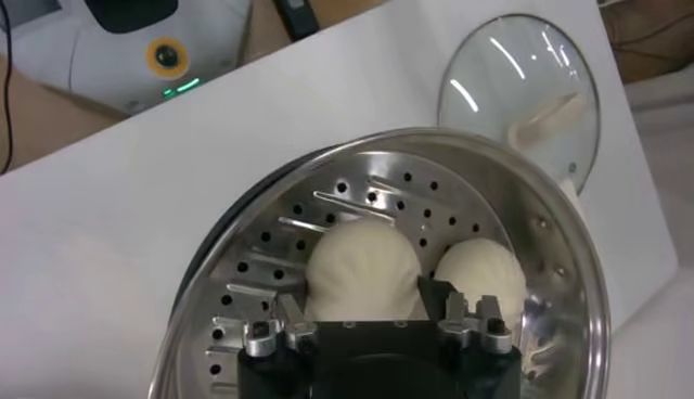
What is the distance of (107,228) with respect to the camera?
0.340 meters

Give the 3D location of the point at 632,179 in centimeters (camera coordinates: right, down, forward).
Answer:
(46.2, -4.4, 57.7)

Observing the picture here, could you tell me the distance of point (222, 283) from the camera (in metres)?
0.229

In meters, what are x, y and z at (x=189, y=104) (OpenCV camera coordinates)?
(-0.164, -0.103, 0.362)

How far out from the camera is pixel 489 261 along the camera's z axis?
10.22 inches

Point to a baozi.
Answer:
(363,266)

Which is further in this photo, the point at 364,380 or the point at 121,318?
the point at 121,318

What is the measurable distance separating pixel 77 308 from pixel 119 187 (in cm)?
12.0

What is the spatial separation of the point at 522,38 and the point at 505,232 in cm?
34.0

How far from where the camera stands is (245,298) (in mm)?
237

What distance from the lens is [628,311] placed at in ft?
1.921

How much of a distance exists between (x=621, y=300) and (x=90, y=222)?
74.7 centimetres

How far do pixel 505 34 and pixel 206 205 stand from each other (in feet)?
1.484

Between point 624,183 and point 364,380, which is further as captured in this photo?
point 624,183

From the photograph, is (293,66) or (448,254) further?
(293,66)

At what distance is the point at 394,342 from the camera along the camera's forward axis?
0.153 meters

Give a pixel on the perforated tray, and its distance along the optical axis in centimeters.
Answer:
[358, 195], 26.2 centimeters

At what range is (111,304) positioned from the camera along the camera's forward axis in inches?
13.48

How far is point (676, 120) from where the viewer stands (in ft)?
3.526
